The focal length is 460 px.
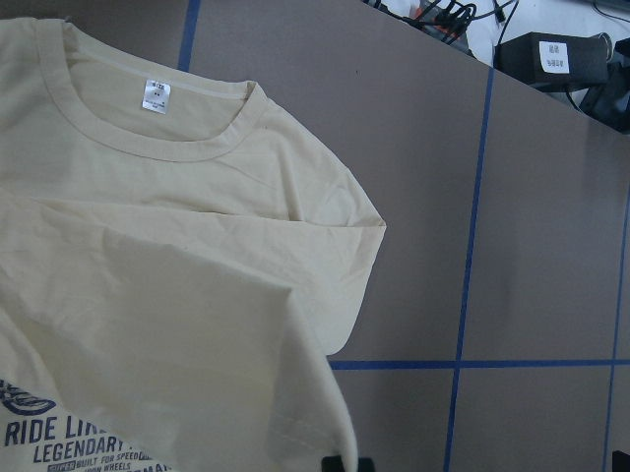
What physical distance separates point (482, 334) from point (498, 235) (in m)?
0.14

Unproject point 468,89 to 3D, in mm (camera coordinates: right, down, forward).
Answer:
(199, -195, 599)

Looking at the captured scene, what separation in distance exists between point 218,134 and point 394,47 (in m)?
0.25

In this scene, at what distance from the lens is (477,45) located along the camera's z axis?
737mm

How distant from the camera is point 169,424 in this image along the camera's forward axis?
251 mm

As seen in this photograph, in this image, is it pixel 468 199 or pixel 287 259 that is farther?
pixel 468 199

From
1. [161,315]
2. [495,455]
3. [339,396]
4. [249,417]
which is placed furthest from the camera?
[495,455]

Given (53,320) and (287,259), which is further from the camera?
(287,259)

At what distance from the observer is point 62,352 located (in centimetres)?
31.5

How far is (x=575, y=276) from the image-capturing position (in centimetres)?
73.4

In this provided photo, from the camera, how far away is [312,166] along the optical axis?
0.48 metres

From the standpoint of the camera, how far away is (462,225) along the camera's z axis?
0.59m

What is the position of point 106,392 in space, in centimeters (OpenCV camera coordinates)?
(-13.2, 9.8, 28.9)

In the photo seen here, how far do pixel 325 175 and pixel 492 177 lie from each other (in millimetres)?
271

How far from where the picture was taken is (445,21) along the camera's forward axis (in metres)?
0.65

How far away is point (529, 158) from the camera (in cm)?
66.7

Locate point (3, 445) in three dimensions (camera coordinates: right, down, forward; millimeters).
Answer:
(-231, 154, 336)

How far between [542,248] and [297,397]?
61.2 cm

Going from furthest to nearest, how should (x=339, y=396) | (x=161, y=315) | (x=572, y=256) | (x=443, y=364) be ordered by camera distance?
1. (x=572, y=256)
2. (x=443, y=364)
3. (x=161, y=315)
4. (x=339, y=396)

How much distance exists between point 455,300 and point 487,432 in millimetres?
197

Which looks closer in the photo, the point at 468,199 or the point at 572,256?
the point at 468,199

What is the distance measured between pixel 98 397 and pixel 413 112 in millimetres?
444

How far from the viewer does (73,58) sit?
362mm
